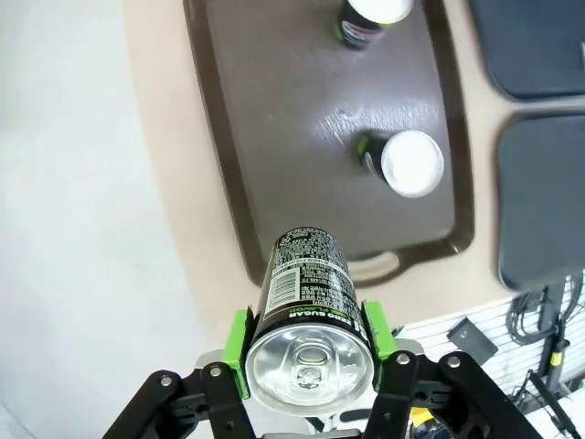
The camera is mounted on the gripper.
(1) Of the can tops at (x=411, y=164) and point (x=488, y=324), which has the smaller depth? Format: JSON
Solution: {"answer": "can tops at (x=411, y=164)"}
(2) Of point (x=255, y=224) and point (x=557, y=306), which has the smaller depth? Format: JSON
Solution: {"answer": "point (x=255, y=224)"}
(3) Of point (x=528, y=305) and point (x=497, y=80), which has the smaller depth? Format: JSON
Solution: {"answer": "point (x=497, y=80)"}
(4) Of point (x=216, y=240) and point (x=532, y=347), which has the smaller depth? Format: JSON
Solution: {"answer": "point (x=216, y=240)"}
